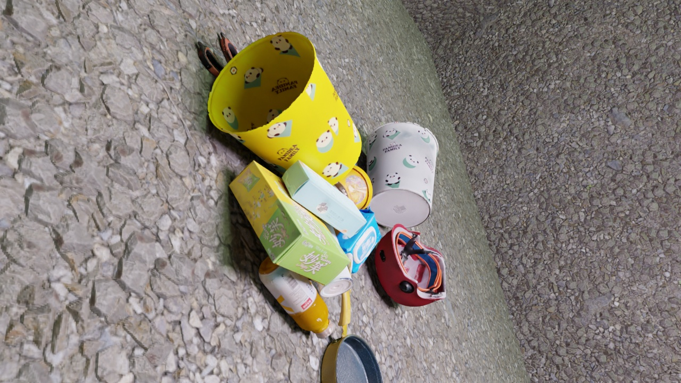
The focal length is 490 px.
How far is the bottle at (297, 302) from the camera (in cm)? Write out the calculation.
Edge pixels: (266, 257), (330, 335)
Actual span ≈ 18.4 cm
Span in the image = √((330 − 266)² + (335 − 257)²) = 101 px
Depth = focal length × actual span ÷ span in the image = 490 × 18.4 ÷ 101 = 89.3 cm
